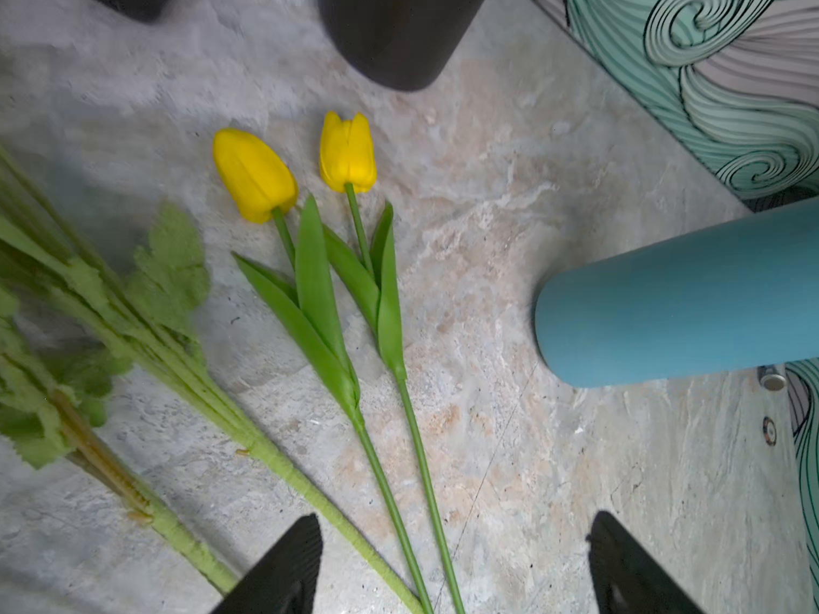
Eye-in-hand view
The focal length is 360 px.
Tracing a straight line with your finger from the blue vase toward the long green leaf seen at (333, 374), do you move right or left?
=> Left
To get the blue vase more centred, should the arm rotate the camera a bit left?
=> No
